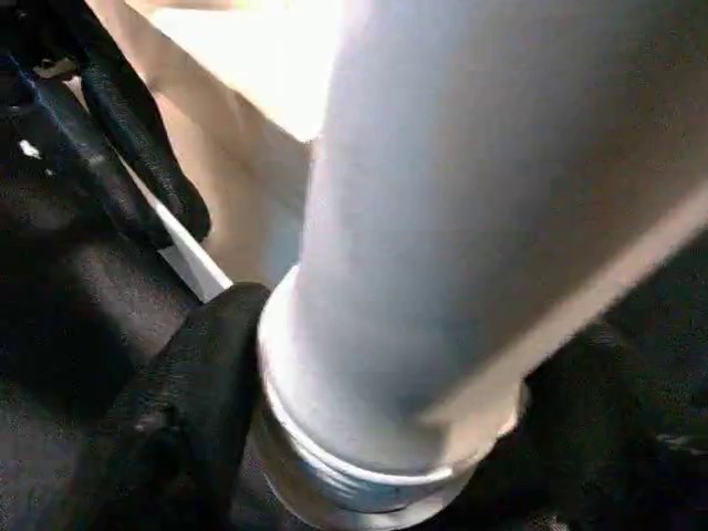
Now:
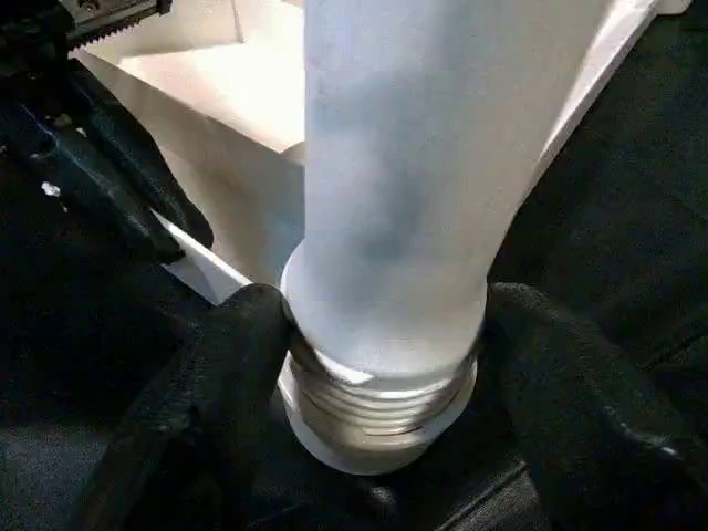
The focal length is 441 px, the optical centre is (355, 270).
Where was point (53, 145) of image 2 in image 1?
[35, 99]
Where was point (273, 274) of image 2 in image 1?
[271, 278]
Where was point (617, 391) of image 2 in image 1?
on the gripper
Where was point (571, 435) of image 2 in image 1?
on the gripper
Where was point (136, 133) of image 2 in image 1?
[139, 97]
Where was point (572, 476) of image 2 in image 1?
on the gripper
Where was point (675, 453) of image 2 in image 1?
on the gripper
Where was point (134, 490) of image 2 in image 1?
on the gripper
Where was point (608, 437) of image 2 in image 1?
on the gripper
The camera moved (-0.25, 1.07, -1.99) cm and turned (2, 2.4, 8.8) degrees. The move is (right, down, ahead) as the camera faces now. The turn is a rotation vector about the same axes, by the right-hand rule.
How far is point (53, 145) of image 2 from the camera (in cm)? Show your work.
Match in image 1: (35, 99)
Lens distortion: small
With the camera's turn undone = (35, 99) rotated by (-2, -2.4, -8.8) degrees = (-12, 164)
Shift in x = -12 - 53 = -65 px
Pixels from centre = -12 - 355 = -367 px
Depth = (focal length · move right - pixels from centre · move ahead) / shift = (441 · (-0.25) - (-367) · (-1.99)) / (-65) = (-110.25 - 730.33) / (-65) = -840.58 / (-65) = 12.9 cm
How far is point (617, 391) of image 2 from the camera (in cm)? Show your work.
Match in image 1: it moves with the camera, so can't triangulate
Estimated depth ≈ 6.6 cm
